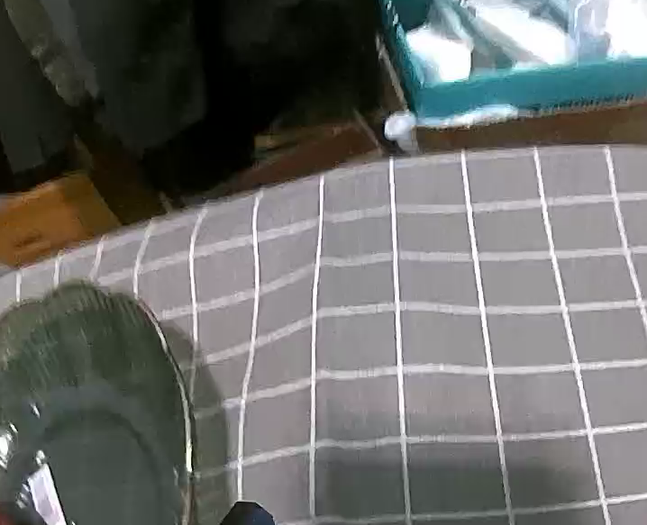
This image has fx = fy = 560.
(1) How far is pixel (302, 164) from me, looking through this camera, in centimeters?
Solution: I'd estimate 74.6cm.
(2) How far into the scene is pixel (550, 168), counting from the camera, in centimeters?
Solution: I'd estimate 28.6cm.
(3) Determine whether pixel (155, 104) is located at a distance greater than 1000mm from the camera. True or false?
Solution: false
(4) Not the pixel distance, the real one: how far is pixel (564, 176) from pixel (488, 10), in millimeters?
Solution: I get 263mm.
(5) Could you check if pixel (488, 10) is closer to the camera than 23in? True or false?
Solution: true
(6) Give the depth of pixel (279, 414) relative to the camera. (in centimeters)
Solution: The depth is 24.2cm.
